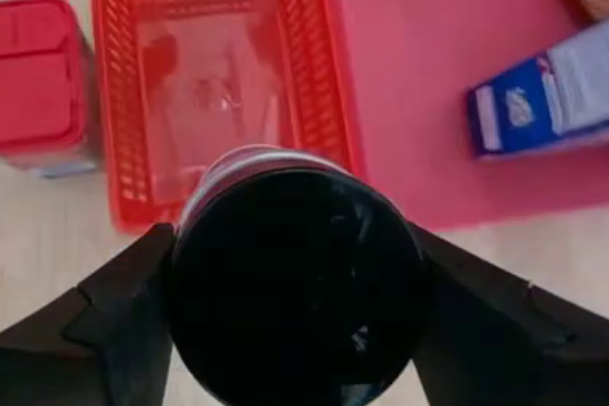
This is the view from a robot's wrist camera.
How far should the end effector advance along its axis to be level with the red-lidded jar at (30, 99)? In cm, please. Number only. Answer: 10.1
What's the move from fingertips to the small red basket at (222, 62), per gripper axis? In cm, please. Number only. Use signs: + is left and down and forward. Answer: +1.7, -0.5, +19.8
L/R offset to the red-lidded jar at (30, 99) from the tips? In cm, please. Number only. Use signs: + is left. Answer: +9.2
